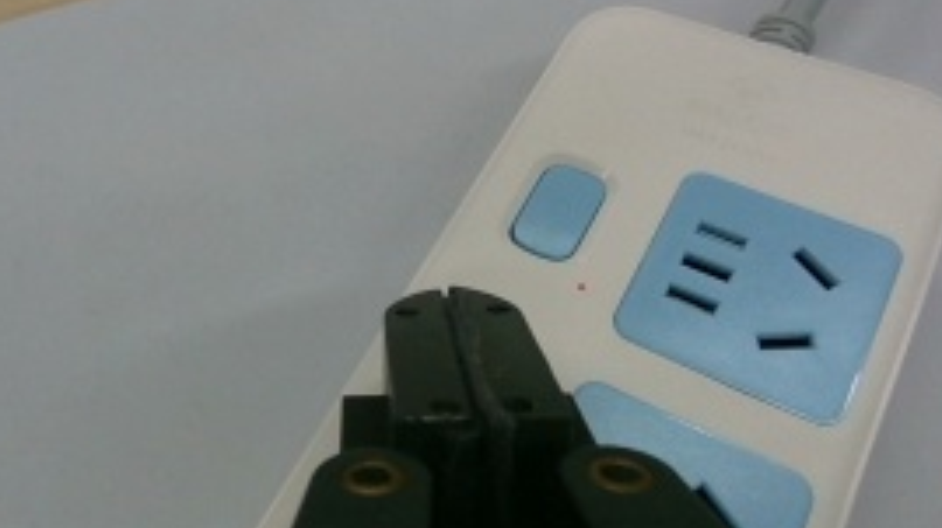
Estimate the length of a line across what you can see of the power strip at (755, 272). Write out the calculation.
Physical size ≈ 7.1 cm
Endpoints: (515, 119), (898, 364)
Apparent size = √((898 - 515)² + (364 - 119)²) = 455 px
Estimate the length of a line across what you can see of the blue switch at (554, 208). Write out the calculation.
Physical size ≈ 1.0 cm
Endpoints: (530, 197), (587, 225)
Apparent size = √((587 - 530)² + (225 - 197)²) = 64 px
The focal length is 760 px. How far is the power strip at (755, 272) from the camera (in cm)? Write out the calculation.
Depth = focal length · physical size / apparent size = 760 · 7.1 / 455 = 11.9 cm
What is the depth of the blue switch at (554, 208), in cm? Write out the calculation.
Depth = focal length · physical size / apparent size = 760 · 1.0 / 64 = 11.9 cm
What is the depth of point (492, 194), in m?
0.13
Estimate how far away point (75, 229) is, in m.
0.17
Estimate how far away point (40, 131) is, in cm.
19.1
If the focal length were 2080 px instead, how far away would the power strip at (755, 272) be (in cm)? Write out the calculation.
Depth = focal length · physical size / apparent size = 2080 · 7.1 / 455 = 32.5 cm
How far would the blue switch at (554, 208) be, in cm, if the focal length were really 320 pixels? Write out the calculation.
Depth = focal length · physical size / apparent size = 320 · 1.0 / 64 = 5.0 cm
